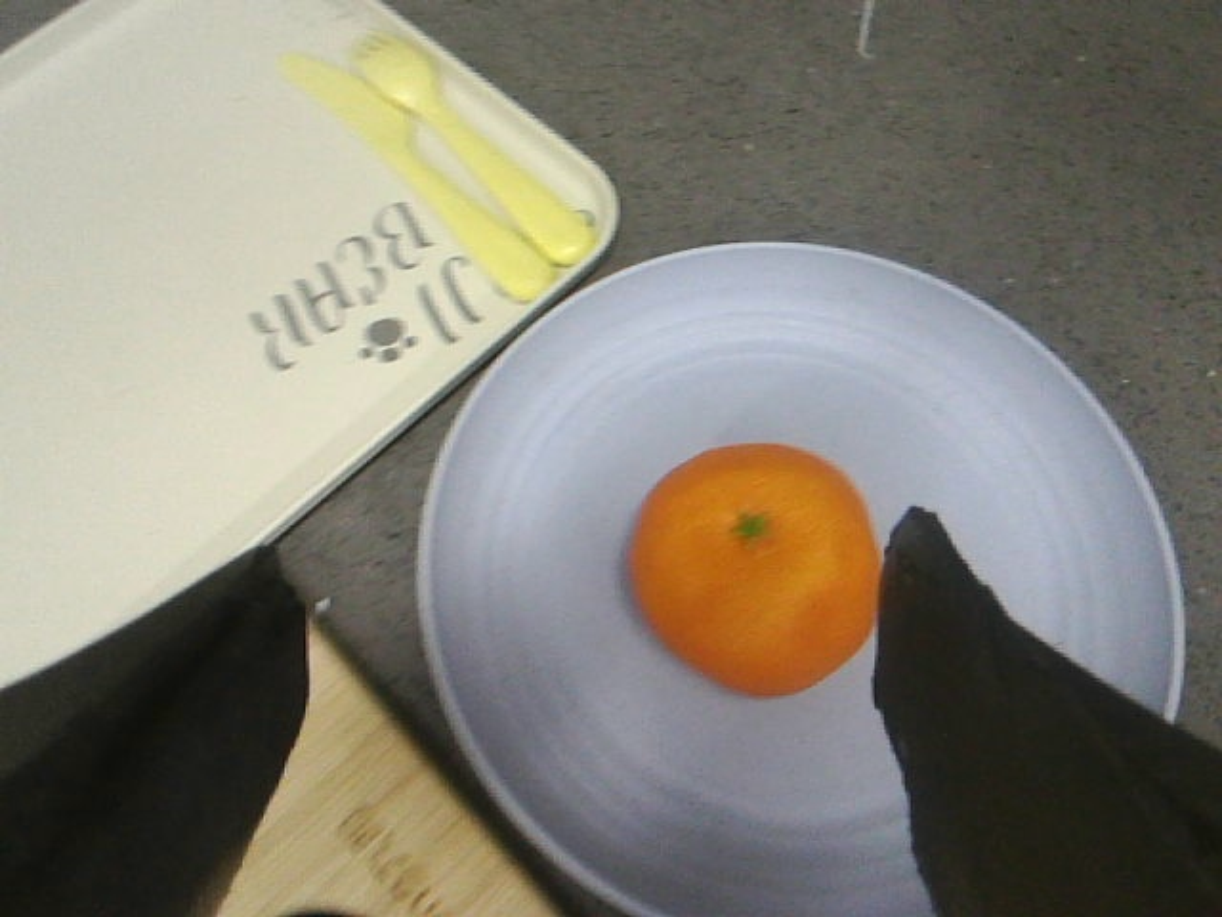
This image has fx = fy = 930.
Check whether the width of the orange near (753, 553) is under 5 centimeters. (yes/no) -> No
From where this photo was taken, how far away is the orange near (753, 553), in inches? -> 9.8 inches
